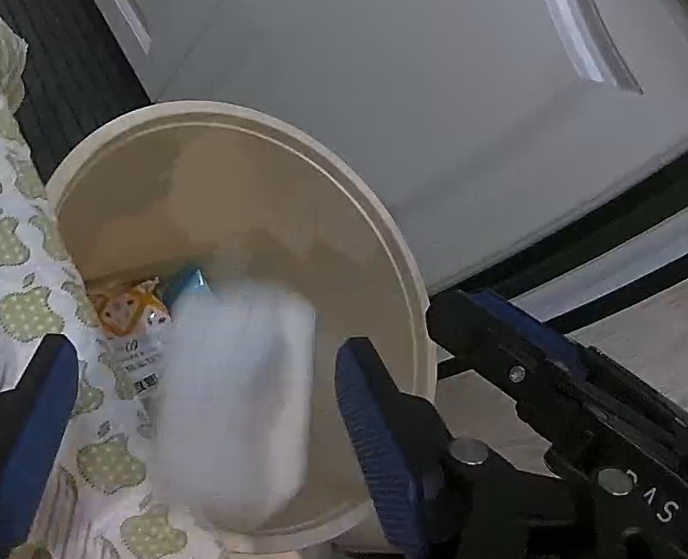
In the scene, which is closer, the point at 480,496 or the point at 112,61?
the point at 480,496

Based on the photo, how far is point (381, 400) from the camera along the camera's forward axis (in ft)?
0.34

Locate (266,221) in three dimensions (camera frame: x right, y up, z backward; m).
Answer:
(-0.060, 0.045, -0.411)

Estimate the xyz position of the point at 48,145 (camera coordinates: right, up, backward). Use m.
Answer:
(-0.427, 0.194, -0.671)

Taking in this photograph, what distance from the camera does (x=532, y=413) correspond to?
0.497ft

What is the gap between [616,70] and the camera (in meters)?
0.38

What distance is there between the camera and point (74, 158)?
0.24 meters

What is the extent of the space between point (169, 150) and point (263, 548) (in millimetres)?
241

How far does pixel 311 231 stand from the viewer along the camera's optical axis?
1.330 feet

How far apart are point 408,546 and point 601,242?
1.451ft

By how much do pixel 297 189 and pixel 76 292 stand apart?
24.1cm

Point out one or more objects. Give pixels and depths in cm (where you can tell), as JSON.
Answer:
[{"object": "round beige bin", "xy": [385, 251], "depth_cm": 38.4}, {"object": "orange-and-white wrapper", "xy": [126, 312], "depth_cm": 44.5}, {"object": "white crumpled wad", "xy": [238, 398]}]

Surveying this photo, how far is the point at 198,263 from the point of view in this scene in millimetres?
465

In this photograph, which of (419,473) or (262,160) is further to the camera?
(262,160)

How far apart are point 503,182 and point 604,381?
31.2cm

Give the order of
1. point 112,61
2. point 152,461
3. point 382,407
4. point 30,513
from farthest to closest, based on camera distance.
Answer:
point 112,61, point 152,461, point 382,407, point 30,513

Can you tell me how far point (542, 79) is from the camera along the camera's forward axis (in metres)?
0.43

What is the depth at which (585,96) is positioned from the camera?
1.344ft
